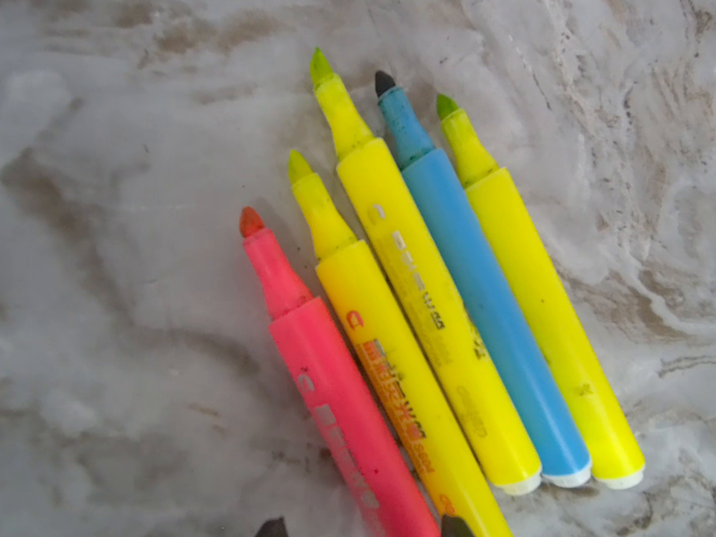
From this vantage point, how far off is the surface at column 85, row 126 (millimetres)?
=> I'd estimate 106 millimetres.
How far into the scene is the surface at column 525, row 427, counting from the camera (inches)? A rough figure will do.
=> Maybe 5 inches.
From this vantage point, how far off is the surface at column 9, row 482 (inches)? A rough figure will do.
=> The camera is 4 inches from the surface at column 9, row 482.
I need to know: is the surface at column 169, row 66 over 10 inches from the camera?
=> no
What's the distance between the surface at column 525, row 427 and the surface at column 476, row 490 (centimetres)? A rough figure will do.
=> Roughly 2 centimetres.
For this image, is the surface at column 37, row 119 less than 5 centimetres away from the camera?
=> no
